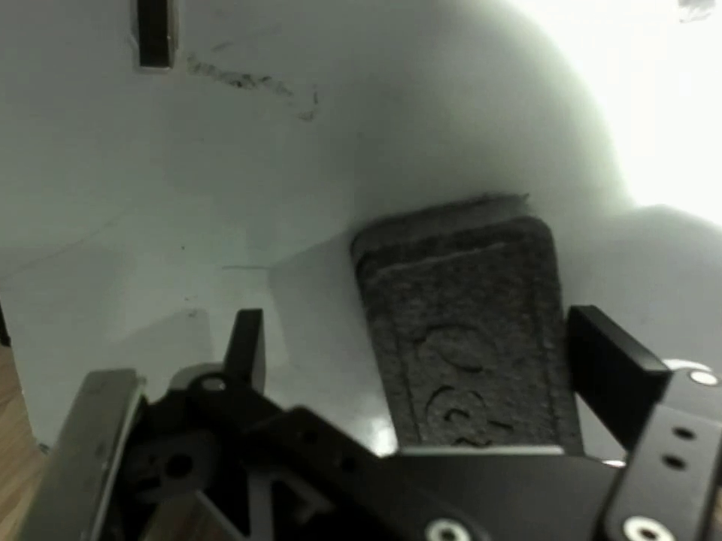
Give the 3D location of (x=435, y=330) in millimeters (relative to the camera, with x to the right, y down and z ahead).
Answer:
(20, 16, 149)

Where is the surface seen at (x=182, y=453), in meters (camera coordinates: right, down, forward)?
(-0.037, 0.038, 0.111)

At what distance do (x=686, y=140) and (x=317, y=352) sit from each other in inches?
4.81

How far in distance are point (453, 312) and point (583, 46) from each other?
0.261 ft

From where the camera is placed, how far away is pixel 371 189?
0.165 m

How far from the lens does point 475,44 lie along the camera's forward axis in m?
0.154

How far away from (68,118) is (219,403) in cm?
11.4

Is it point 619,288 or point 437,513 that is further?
point 619,288

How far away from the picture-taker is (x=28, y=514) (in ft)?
0.250

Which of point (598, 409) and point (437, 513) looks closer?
point (437, 513)

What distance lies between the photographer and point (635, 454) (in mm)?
92

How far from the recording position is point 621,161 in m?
0.160

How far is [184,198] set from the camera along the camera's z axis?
169mm

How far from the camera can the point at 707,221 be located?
16.4 centimetres

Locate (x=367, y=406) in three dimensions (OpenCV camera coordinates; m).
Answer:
(0.002, 0.045, 0.185)

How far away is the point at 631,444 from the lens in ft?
0.445

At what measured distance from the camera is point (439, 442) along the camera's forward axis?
15.9 cm

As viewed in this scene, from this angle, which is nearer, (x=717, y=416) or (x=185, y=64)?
(x=717, y=416)

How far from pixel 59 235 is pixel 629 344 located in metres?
0.170

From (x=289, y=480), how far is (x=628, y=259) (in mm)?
126

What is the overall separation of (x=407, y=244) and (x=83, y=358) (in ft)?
0.400

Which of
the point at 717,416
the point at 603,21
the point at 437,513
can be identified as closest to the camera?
the point at 437,513

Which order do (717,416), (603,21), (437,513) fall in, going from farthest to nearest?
(603,21) → (717,416) → (437,513)
